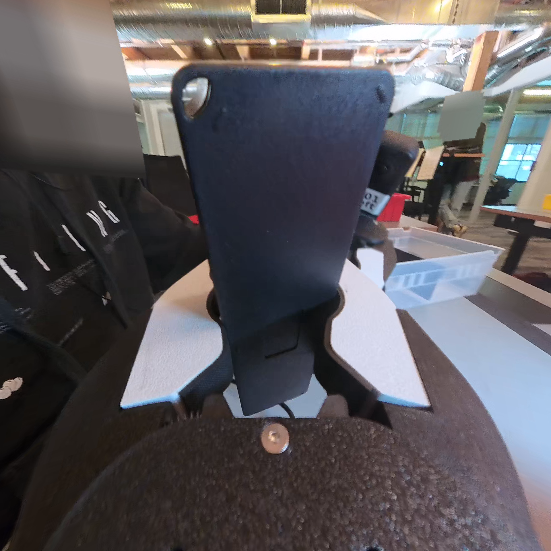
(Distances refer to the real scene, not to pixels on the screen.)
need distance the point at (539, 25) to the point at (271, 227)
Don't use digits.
Five hundred eighteen centimetres.

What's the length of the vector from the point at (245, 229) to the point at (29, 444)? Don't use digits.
Twenty-nine centimetres.

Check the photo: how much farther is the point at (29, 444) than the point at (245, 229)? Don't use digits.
Thirteen centimetres.

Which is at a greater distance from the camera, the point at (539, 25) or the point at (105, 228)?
The point at (539, 25).

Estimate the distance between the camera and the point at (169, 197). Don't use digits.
One hundred fifteen centimetres.

